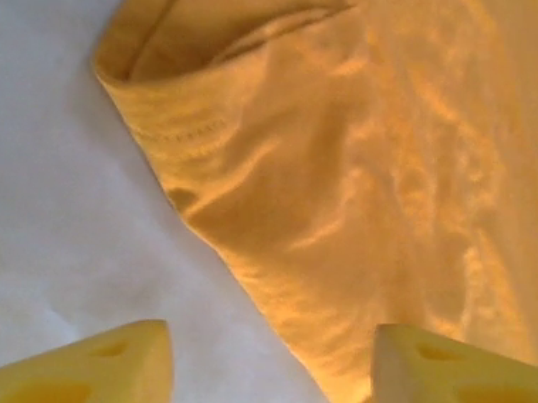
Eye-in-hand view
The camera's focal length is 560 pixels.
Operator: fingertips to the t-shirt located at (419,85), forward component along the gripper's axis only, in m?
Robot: 0.164 m
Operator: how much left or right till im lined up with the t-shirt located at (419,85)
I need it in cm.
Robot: Right 6.5 cm
